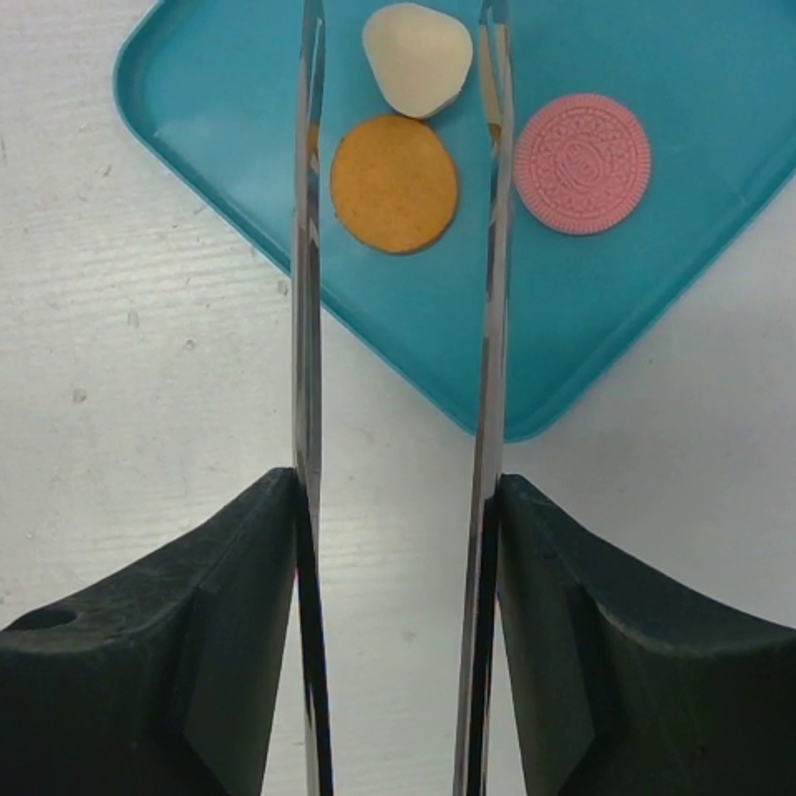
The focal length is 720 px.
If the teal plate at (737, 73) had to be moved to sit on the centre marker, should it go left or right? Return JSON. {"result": "left"}
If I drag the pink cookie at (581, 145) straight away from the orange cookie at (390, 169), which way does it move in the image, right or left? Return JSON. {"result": "right"}
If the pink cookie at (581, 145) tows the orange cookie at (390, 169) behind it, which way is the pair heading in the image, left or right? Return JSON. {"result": "right"}
